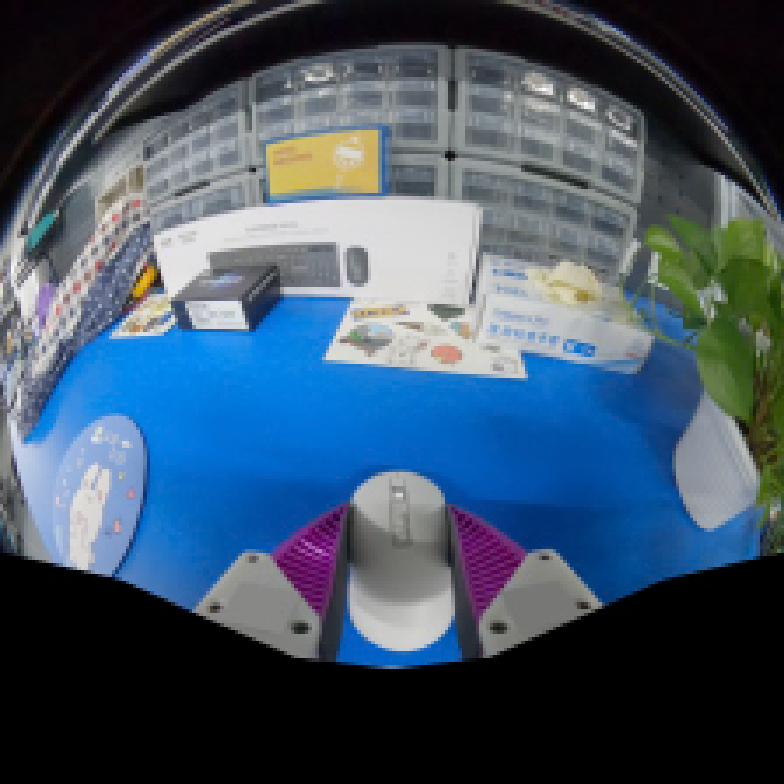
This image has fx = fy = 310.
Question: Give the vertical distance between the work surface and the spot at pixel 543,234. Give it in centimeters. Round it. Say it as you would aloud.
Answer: Ten centimetres.

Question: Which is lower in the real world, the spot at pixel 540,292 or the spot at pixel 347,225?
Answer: The spot at pixel 540,292.

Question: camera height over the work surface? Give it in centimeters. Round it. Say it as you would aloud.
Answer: Twenty centimetres.

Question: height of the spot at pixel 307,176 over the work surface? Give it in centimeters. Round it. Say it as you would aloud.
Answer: Seventeen centimetres.

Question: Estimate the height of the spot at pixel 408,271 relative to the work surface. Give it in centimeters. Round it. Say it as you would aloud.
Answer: Five centimetres.

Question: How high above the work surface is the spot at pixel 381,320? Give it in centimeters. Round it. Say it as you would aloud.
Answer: Zero centimetres.

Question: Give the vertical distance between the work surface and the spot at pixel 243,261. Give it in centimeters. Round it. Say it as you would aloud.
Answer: Six centimetres.

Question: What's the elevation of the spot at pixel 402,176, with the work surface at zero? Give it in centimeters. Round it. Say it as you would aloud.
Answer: Sixteen centimetres.

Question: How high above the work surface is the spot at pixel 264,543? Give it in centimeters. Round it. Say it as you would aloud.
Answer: Zero centimetres.

